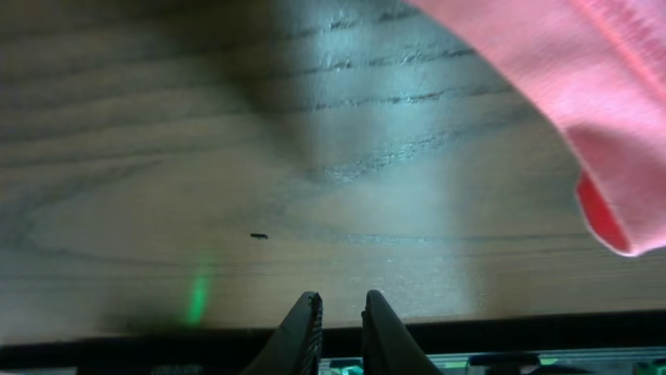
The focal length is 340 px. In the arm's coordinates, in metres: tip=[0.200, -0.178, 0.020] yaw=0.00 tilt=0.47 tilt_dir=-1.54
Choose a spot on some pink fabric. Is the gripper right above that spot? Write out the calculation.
Pink fabric: pixel (577, 50)
Spot straight below the gripper: (331, 210)
Offset right in the picture ~ 0.046 m
Offset up in the picture ~ 0.062 m
Picture right, in the arm's axes = (cos(yaw), sin(yaw)) = (cos(0.00), sin(0.00)) = (1.000, 0.000)
Picture up, in the arm's axes = (-sin(yaw), cos(yaw)) = (0.000, 1.000)
Move = offset right * picture right + offset up * picture up = 0.046 * (1.000, 0.000) + 0.062 * (0.000, 1.000) = (0.046, 0.062) m
New position = tip + move = (0.200, -0.178) + (0.046, 0.062) = (0.246, -0.116) m
Distance to move = sqrt(0.046**2 + 0.062**2) = 0.077 m
Lined up (within 0.02 m)? 0.077 >= 0.02, so no
